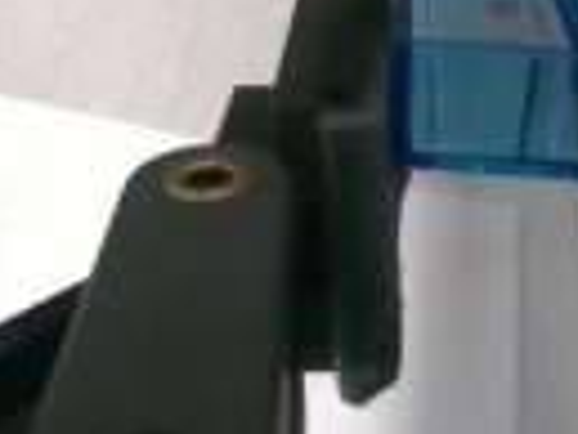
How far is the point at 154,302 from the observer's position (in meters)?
0.069

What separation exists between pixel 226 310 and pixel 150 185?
0.060 feet

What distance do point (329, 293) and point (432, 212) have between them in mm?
152

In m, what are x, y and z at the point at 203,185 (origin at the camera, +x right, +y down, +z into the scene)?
(-0.007, -0.003, 0.084)

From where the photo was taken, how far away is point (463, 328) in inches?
8.88

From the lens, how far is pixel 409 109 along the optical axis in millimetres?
91

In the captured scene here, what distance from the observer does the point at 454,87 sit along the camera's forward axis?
0.293 feet

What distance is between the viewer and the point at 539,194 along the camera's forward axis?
251 millimetres

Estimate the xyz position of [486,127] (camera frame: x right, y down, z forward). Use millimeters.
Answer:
(19, -8, 90)

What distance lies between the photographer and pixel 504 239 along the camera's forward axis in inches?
9.50

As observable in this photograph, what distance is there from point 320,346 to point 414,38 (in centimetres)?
3.1

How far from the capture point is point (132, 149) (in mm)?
236

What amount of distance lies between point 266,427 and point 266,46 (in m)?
0.209

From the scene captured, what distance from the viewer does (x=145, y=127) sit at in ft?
0.785

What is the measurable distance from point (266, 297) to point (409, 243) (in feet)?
0.556

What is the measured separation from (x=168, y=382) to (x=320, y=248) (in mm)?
31

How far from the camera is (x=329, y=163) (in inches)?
3.37

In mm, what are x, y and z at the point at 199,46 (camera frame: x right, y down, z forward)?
(-22, -44, 255)
